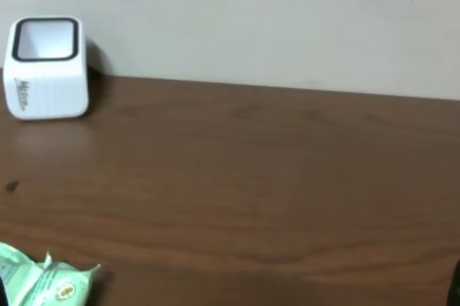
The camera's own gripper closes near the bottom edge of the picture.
the scanner at (x=46, y=68) ahead of fingertips along the tool axis:
39.4 cm
lateral correction for the scanner at (x=46, y=68):
Left
